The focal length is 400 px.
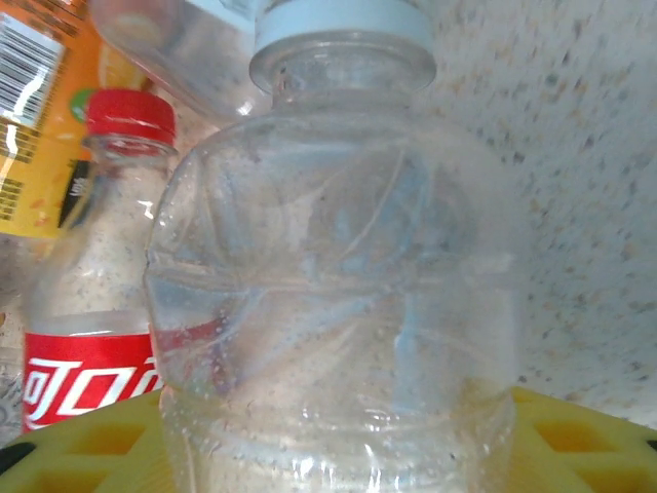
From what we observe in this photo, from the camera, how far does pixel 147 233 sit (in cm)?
18.7

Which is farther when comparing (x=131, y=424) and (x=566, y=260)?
(x=566, y=260)

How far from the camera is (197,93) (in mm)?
118

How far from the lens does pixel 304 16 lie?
88 millimetres

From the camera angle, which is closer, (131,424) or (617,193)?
(131,424)

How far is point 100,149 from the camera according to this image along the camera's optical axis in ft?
0.468

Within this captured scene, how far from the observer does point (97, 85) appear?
151 millimetres

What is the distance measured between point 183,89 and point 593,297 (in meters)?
0.136

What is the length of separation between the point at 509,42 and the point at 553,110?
0.086 ft

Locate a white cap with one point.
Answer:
(344,21)

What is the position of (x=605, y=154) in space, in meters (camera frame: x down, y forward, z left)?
(-0.028, 0.114, -0.079)

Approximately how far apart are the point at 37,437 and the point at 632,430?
98mm

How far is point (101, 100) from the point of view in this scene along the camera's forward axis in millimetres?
135

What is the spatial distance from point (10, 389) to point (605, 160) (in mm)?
284

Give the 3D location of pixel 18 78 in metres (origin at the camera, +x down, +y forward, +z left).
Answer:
(-0.060, 0.139, 0.108)

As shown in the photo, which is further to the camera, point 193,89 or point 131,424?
point 193,89

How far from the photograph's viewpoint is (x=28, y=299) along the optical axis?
20.5 cm

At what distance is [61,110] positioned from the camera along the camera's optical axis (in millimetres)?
148
